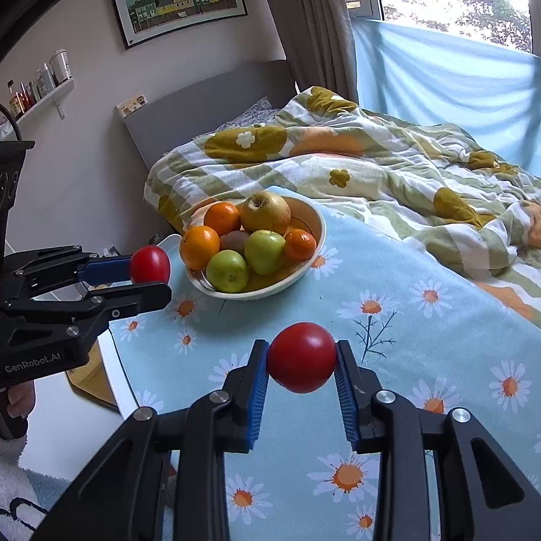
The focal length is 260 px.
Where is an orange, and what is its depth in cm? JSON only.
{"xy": [200, 243], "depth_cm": 29.6}
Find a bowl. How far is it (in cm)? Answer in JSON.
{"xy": [306, 217], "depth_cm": 36.7}
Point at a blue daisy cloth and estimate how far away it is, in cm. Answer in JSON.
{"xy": [440, 342], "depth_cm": 24.0}
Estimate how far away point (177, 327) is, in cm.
31.1
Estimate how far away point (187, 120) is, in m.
1.02
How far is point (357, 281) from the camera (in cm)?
30.8
